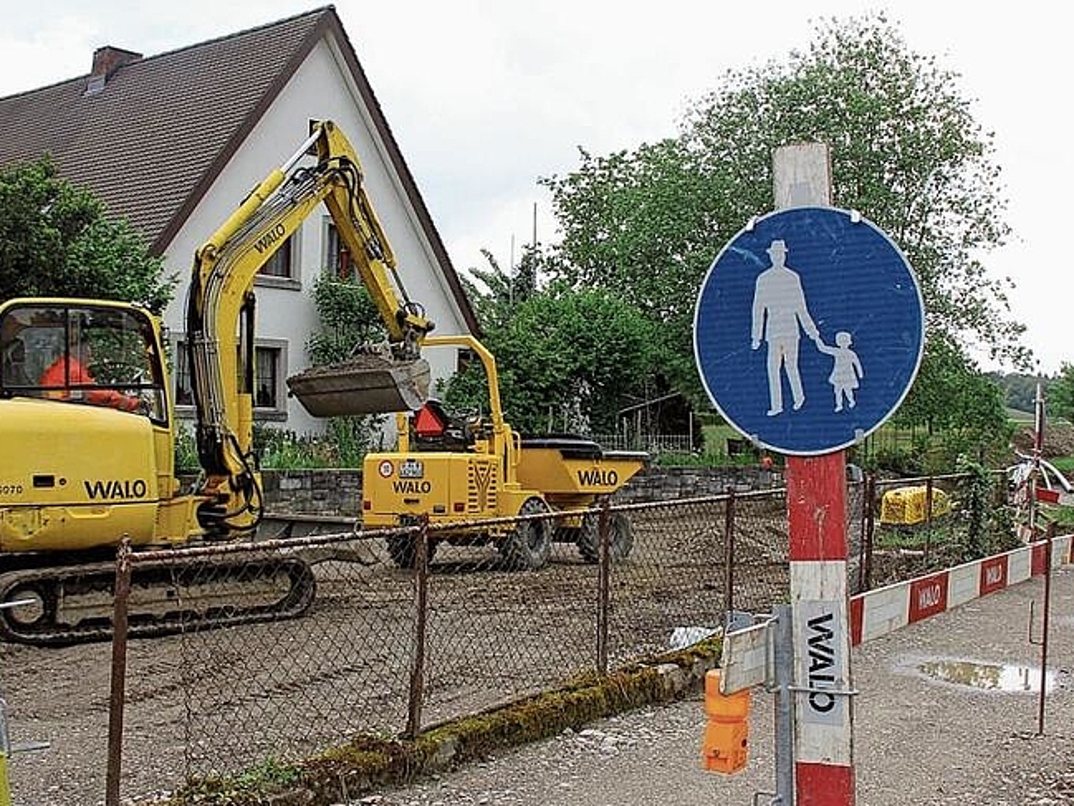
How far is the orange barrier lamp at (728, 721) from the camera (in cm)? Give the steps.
Edge pixels: (720, 669), (715, 773)
True span ≈ 34.8 cm
Span in pixels = sqrt((720 - 715)^2 + (773 - 669)^2) = 104 px
Focal length ≈ 1430 px
Depth = focal length * true span / span in pixels = 1430 * 34.8 / 104 = 478.5 cm
